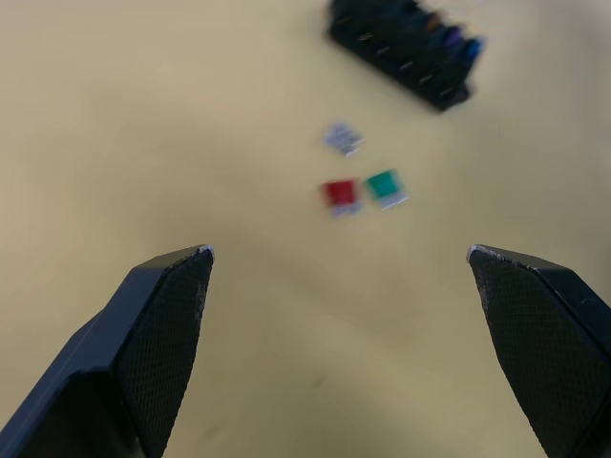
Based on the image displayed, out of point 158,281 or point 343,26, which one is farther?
point 343,26

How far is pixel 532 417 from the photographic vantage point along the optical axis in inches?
2.89

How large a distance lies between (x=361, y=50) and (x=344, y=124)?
5.8 cm

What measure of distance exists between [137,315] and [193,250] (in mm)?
35

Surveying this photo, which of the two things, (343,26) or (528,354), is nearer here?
(528,354)

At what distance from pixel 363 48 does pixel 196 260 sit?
194 millimetres

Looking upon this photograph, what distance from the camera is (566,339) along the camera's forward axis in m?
0.064

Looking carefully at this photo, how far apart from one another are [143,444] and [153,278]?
1.13 inches

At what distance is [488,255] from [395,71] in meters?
0.172

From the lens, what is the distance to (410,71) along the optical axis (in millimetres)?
228

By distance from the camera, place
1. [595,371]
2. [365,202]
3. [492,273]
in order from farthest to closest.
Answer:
[365,202], [492,273], [595,371]

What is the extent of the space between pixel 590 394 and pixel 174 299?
0.074 m

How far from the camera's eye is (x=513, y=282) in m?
0.083

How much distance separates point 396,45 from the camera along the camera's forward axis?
0.223 m

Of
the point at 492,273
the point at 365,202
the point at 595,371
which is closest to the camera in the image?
the point at 595,371

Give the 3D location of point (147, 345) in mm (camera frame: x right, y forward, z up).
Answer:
(-27, 63, -20)

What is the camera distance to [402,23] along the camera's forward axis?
0.218 m

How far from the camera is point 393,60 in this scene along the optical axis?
8.97 inches

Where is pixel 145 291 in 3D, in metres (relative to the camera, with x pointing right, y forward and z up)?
(-0.029, 0.068, -0.012)

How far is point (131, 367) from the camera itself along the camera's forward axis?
0.059m

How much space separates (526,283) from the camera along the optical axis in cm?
7.7

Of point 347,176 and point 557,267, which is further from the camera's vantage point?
point 347,176

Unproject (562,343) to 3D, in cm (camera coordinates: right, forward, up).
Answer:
(4.5, 6.5, -2.0)
